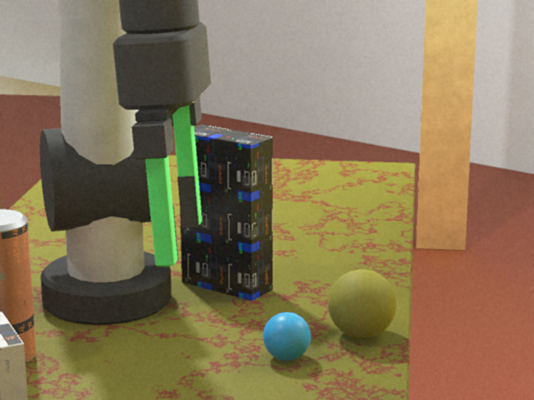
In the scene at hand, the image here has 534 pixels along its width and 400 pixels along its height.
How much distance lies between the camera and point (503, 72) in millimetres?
4306

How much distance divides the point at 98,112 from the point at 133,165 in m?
0.066

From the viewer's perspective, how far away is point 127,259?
1.167m

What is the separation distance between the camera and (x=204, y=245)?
122.8 cm

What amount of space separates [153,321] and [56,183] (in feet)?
0.542

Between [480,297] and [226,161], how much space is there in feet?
6.952

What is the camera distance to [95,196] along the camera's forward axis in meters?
1.125

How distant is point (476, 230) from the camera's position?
3.723 m

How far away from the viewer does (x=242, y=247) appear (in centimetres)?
119.9

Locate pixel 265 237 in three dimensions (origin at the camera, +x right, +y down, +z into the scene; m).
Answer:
(-0.001, 0.037, 1.210)

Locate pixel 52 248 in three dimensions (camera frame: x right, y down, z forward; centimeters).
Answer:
(-24.4, 5.5, 136.1)

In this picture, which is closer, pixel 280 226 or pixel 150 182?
pixel 150 182

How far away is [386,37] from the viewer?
15.008 feet

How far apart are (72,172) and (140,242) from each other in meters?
0.112

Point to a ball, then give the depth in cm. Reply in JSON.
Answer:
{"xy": [362, 303], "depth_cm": 108.7}

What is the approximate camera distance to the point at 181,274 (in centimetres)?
125.6

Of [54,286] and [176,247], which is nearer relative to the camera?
[176,247]

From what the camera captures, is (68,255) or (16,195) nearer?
(68,255)
